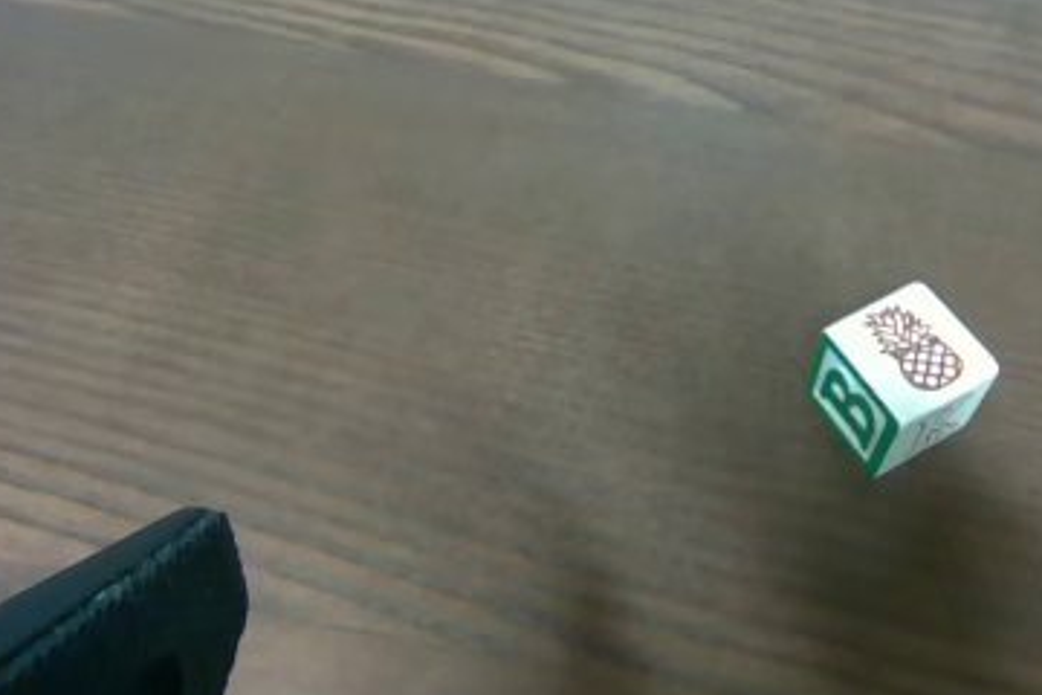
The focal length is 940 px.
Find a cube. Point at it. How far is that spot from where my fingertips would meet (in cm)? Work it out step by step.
Where the fingertips would meet: at (655, 563), depth ~ 9.5 cm
Cube: at (904, 372), depth ~ 21.4 cm
Forward = object depth - fingertip depth = 21.4 - 9.5 = 11.9 cm
Right of the fingertips ~ 5.5 cm
Down from the fingertips ~ -0.2 cm
Distance = sqrt(forward**2 + right**2 + down**2) = sqrt(11.9**2 + 5.5**2 + (-0.2)**2) = 13.1 cm
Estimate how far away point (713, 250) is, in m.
0.273
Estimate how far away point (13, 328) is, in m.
0.246
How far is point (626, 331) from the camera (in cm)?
25.4
